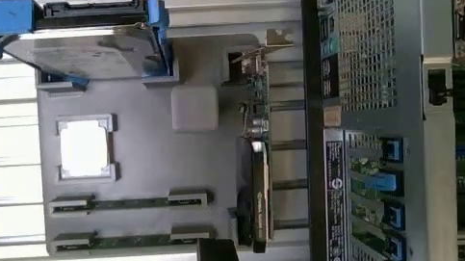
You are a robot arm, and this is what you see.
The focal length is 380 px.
the square silver processor at column 84, row 147 grasp width (mm):
48
Euclidean distance the upright green expansion card at column 255, row 160 to the blue caddy at column 73, row 39 (mm):
159
estimated depth of the grey holder tray at column 197, row 105 (mm):
229
